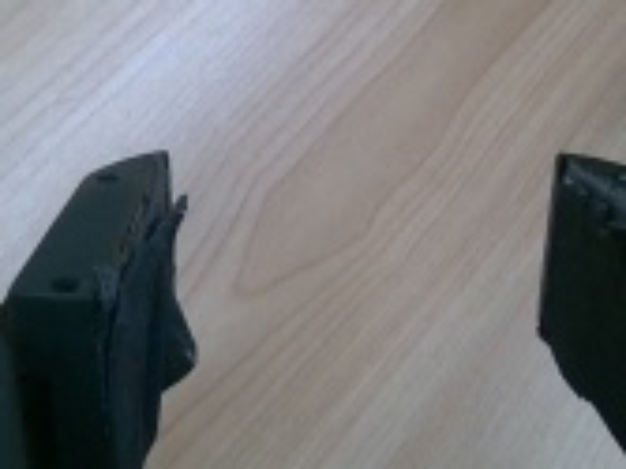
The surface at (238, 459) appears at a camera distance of 17 cm.
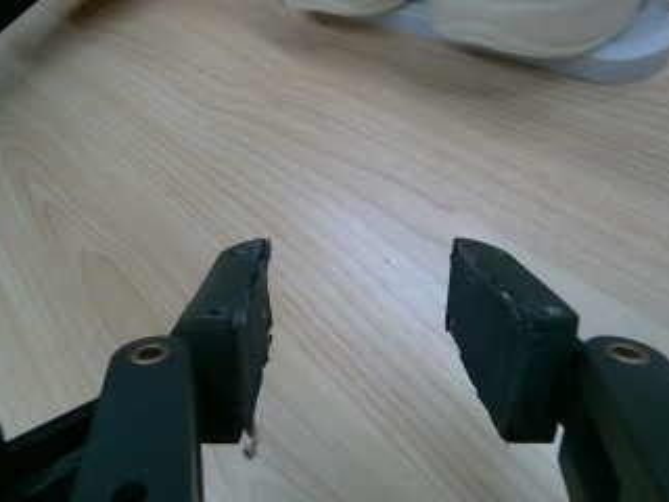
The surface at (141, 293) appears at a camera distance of 22 cm.
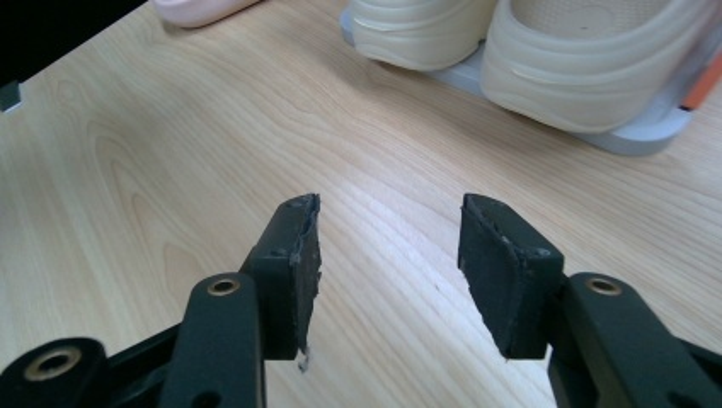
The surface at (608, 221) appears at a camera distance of 18 cm.
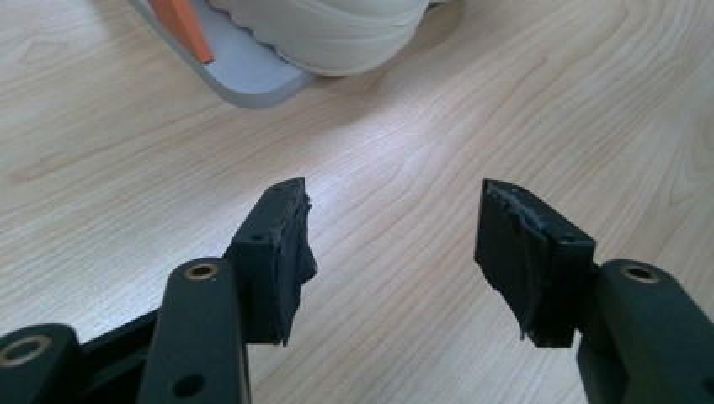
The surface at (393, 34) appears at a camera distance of 18 cm.
